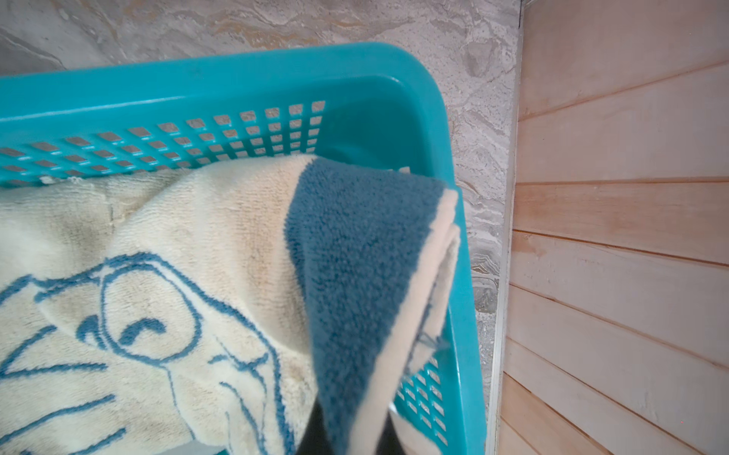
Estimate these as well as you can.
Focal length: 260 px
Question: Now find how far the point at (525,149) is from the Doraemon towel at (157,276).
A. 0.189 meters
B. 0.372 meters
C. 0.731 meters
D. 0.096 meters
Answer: B

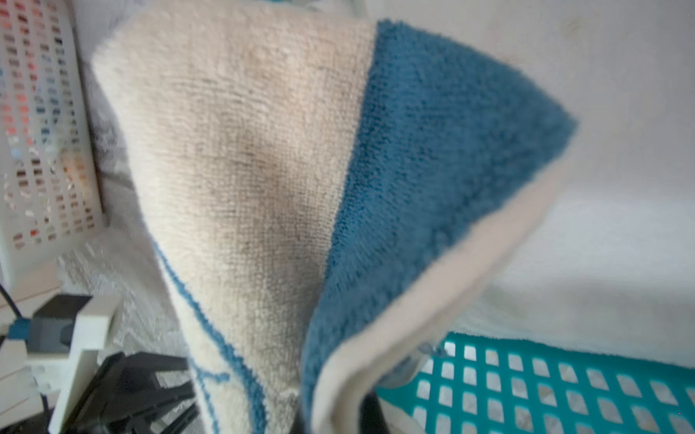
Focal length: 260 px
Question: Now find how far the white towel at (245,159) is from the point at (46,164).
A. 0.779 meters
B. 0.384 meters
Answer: B

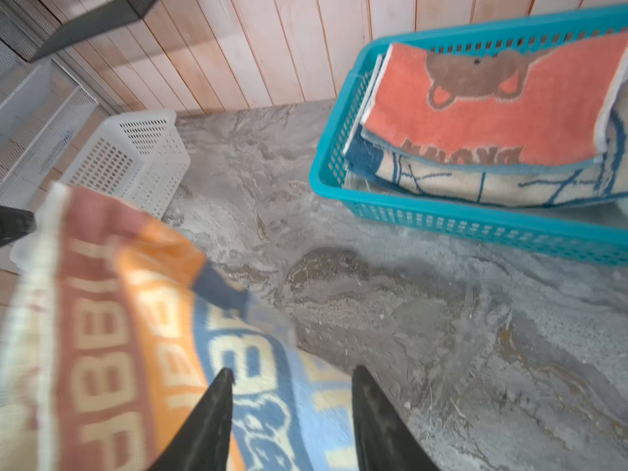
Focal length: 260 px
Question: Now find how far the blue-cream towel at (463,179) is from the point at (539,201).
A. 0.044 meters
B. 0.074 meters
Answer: B

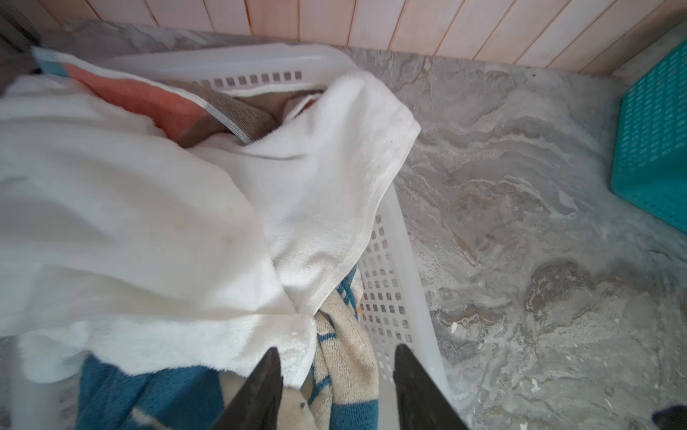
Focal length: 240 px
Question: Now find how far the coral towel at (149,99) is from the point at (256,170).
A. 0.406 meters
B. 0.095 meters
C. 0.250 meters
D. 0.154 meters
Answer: B

